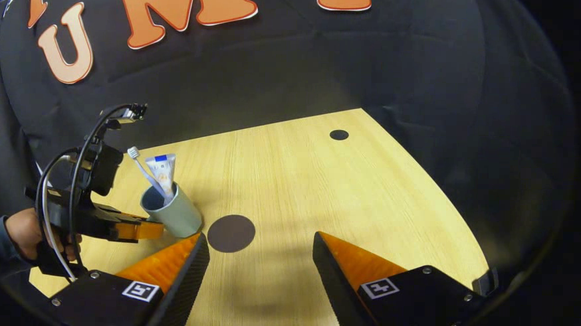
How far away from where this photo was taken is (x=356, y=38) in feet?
1.497

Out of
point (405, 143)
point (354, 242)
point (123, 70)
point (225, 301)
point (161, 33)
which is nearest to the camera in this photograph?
point (225, 301)

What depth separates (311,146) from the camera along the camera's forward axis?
536 mm

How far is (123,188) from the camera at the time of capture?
18.28 inches

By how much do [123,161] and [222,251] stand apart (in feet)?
1.856

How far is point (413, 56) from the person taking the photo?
0.480m

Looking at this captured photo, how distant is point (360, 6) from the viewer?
0.375m

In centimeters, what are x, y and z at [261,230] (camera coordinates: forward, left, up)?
(35.1, 4.6, -13.4)

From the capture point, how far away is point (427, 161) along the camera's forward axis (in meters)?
0.676

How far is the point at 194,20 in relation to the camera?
36.7 centimetres

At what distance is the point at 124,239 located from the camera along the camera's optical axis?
0.199 metres

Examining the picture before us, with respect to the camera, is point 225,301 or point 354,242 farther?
point 354,242

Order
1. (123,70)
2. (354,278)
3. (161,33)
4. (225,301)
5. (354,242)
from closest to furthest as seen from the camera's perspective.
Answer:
1. (354,278)
2. (225,301)
3. (354,242)
4. (161,33)
5. (123,70)

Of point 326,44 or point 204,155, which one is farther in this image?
point 204,155

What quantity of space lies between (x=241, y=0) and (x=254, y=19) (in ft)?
0.213

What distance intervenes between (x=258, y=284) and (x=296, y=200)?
0.619ft

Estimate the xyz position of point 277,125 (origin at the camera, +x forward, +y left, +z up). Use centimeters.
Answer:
(64.3, 3.8, 13.1)

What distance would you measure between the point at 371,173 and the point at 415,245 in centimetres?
19.9

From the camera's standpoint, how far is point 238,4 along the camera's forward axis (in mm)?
355

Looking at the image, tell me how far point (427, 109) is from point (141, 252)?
859 mm

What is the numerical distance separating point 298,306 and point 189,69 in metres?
0.629

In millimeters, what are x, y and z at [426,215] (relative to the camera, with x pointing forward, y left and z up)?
(318, -249, -110)

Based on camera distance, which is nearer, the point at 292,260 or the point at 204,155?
the point at 292,260
